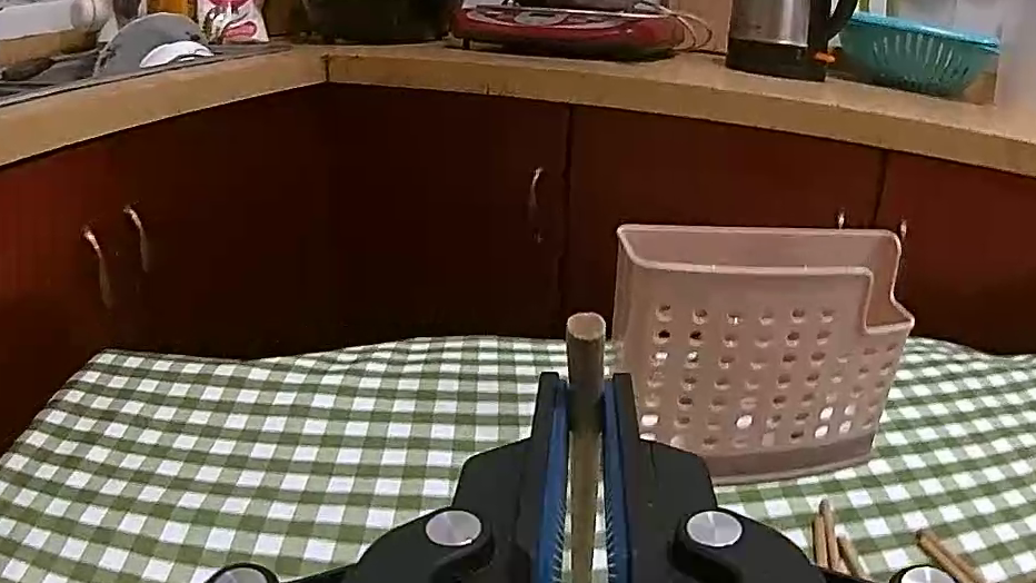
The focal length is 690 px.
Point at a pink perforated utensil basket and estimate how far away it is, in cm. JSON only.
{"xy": [761, 344], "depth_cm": 36.9}
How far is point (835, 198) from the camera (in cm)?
74.1
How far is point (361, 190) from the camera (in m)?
0.919
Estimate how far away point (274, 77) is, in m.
0.771
